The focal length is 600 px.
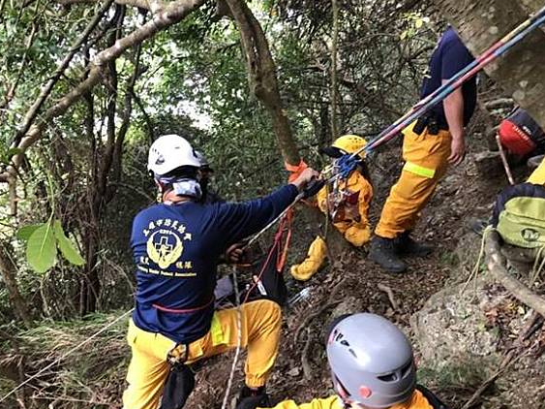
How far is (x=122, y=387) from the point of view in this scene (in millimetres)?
4525

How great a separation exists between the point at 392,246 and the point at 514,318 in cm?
124

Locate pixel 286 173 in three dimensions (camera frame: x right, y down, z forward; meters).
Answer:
(0.12, -0.28, 5.48)

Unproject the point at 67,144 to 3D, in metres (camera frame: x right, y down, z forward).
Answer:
(-1.81, -0.52, 5.24)

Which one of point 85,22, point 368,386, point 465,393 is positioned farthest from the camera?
point 85,22

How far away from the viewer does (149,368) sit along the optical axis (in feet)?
10.8

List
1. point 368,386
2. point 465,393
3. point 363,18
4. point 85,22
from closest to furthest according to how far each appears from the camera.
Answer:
point 368,386 → point 465,393 → point 85,22 → point 363,18

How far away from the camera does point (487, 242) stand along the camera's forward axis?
248cm

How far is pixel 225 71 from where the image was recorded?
5290 millimetres

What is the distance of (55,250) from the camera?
1.27 metres

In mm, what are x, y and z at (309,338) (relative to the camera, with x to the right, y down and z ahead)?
(254, 927, 4150)

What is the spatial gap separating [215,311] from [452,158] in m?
1.67

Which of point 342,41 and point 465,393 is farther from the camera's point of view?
point 342,41

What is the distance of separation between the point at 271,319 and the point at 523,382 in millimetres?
1412

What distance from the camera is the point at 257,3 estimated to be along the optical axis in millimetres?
5892

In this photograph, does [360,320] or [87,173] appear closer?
[360,320]

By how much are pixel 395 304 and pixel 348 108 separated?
2.39 m

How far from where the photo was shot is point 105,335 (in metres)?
4.74

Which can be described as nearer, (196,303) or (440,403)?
(440,403)

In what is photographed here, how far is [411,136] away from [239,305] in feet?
5.04

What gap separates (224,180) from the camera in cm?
535

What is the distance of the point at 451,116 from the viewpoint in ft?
11.4

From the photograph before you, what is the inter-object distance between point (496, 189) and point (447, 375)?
1.98m
